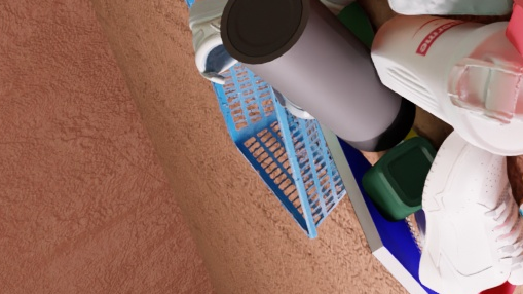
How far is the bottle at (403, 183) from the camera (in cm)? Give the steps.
Edges: (370, 200), (436, 149)
Actual span ≈ 8.3 cm
Apparent span = √((436 - 370)² + (200 - 149)²) = 83 px
Focal length ≈ 940 px
Depth = focal length · actual span / apparent span = 940 · 8.3 / 83 = 94.0 cm
